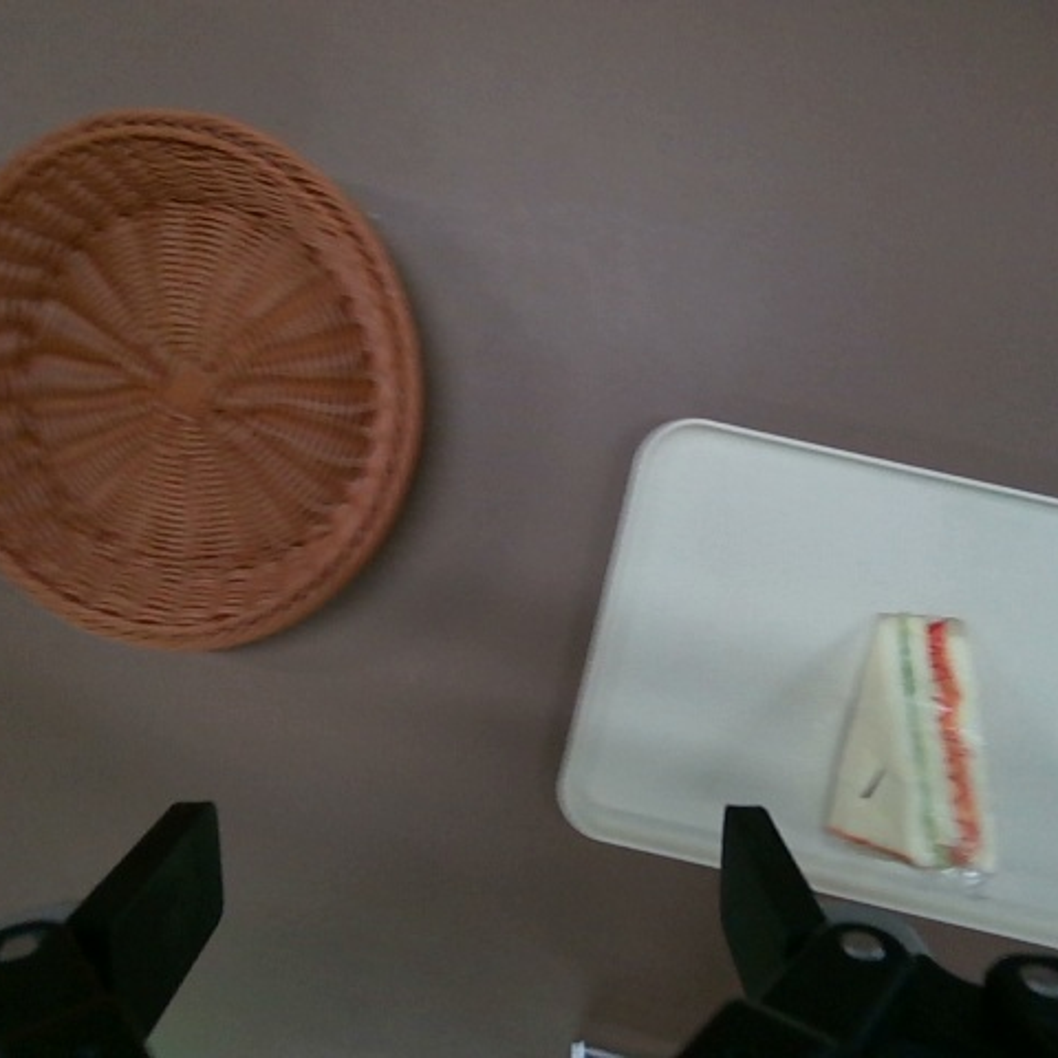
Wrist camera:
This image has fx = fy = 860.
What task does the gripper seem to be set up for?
Possibly moving food between containers

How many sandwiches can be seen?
There is one sandwich in view.

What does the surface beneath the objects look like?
It is a plain, flat, greyish-brown surface.

What's the biggest dimension of the sandwich at (911, 741) (cm)?
14.1

